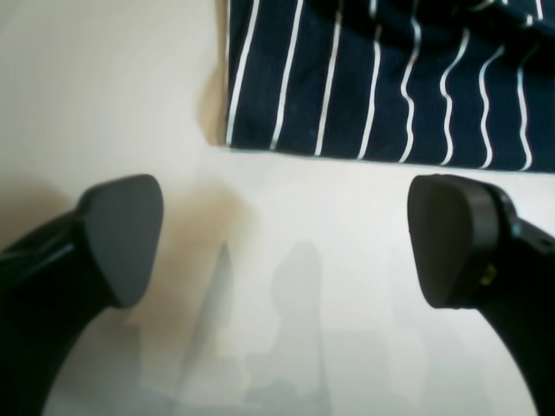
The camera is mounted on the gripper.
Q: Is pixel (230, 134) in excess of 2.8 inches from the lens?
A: yes
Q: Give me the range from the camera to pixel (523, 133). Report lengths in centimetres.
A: 18.7 centimetres
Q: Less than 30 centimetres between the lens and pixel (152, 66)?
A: yes
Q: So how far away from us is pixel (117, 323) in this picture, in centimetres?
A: 17.5 centimetres
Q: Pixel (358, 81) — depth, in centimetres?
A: 18.1 centimetres
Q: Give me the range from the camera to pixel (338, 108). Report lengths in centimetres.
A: 17.9 centimetres
